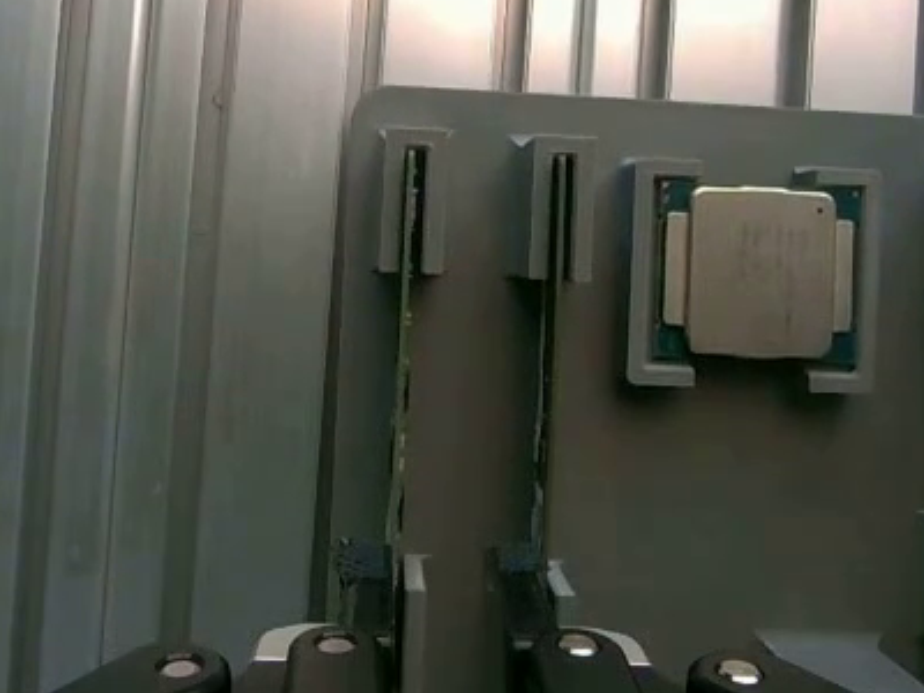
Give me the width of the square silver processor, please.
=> About 38 mm.
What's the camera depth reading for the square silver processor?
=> About 230 mm.
